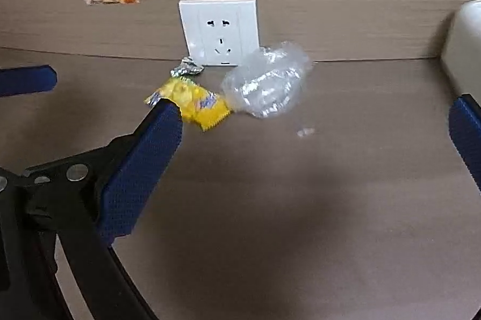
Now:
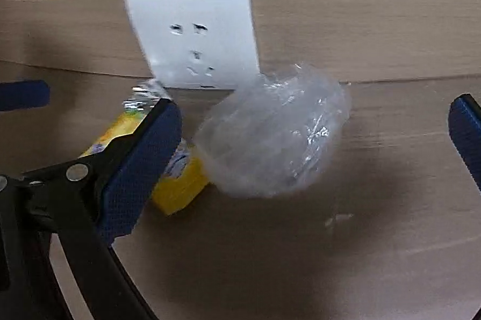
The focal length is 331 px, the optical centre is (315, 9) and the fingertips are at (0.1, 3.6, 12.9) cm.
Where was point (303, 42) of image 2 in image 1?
[288, 34]
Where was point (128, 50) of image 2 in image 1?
[173, 40]
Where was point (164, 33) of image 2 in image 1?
[202, 26]
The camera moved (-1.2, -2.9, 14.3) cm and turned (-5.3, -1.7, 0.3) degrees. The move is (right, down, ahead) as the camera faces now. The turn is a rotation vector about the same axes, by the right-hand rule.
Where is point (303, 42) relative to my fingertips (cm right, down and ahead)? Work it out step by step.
Same point in image 1: (288, 34)
Lens distortion: small
With the camera's turn undone = (288, 34) rotated by (5.3, 1.7, -0.3) degrees = (298, 3)
Shift in y = 3 - 42 = -39 px
Pixels from centre = 3 - 9 = -6 px
Depth = (focal length * move down - pixels from centre * move ahead) / shift = (331 * (-2.9) - (-6) * 14.3) / (-39) = (-959.9 - (-85.8)) / (-39) = -874.1 / (-39) = 22.4 cm
Right of the camera = (x - centre x) * depth / focal length = (303 - 315) * 22.4 / 331 = -0.8 cm
Down from the camera = (y - centre y) * depth / focal length = (42 - 9) * 22.4 / 331 = 2.2 cm
Offset = (right, down, depth) - fingertips = (-0.8, 2.2, 22.4) - (0.1, 3.6, 12.9) = (-0.9, -1.4, 9.5) cm
Between the fingers? no
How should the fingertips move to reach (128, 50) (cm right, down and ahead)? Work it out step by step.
Same point in image 1: (173, 40)
Lens distortion: too large to triangulate
Depth by eye: about 22.7 cm
Right of the camera: about -14.6 cm
Down from the camera: about 3.2 cm
Offset = (right, down, depth) - fingertips = (-14.6, 3.2, 22.7) - (0.1, 3.6, 12.9) = (-14.7, -0.4, 9.8) cm
Between the fingers? no
